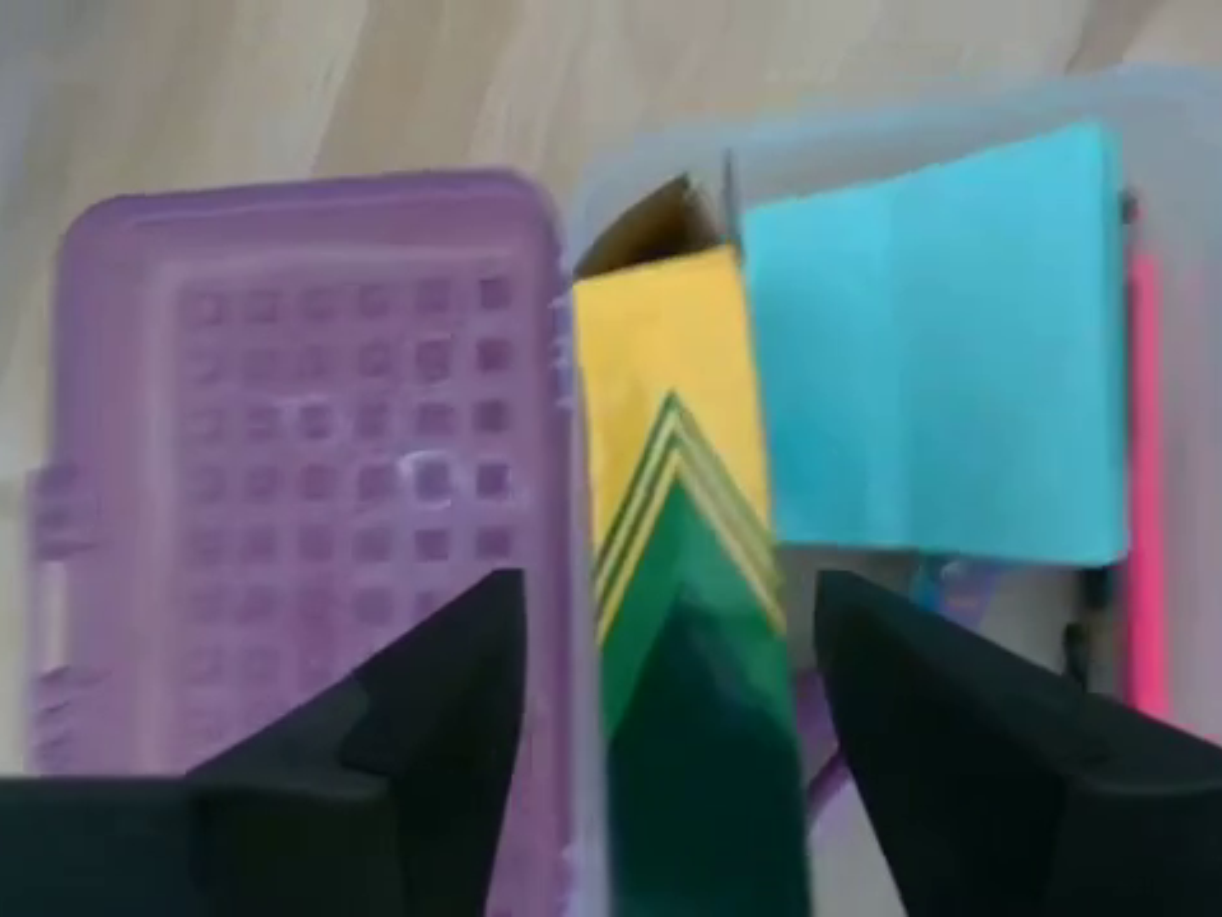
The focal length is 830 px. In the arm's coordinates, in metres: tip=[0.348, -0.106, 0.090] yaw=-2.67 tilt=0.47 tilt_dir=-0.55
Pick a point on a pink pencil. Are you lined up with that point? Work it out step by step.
Pink pencil: at (1146, 485)
Going straight down, the gripper lands at: (743, 563)
Offset right in the image ≈ 0.086 m
Offset up in the image ≈ 0.018 m
Image right, in the arm's axes = (cos(yaw), sin(yaw)) = (cos(-2.67), sin(-2.67)) = (-0.891, -0.454)
Image up, in the arm's axes = (-sin(yaw), cos(yaw)) = (0.454, -0.891)
Move = offset right × image right + offset up × image up = 0.086 × (-0.891, -0.454) + 0.018 × (0.454, -0.891) = (-0.068, -0.055) m
New position = tip + move = (0.348, -0.106) + (-0.068, -0.055) = (0.280, -0.161) m
Length of the move = √((-0.068)² + (-0.055)²) = 0.087 m
Lined up (within 0.02 m)? 0.087 ≥ 0.02, so no
